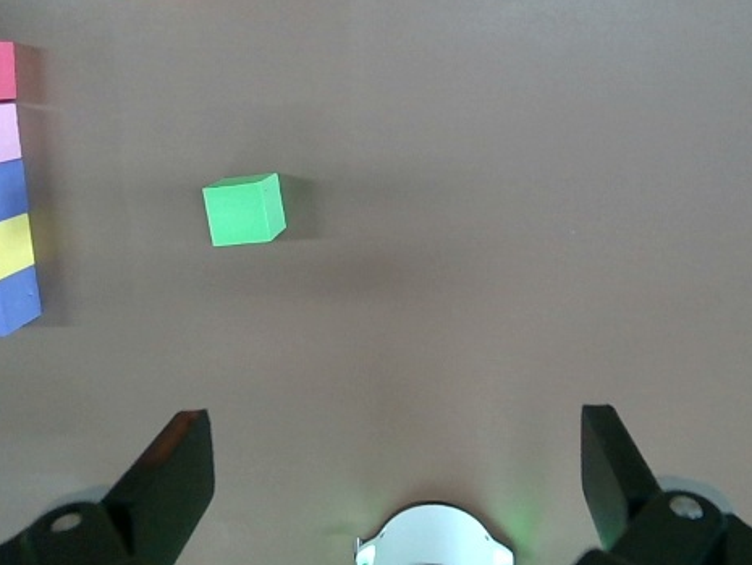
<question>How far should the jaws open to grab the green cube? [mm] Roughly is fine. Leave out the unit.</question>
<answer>76</answer>
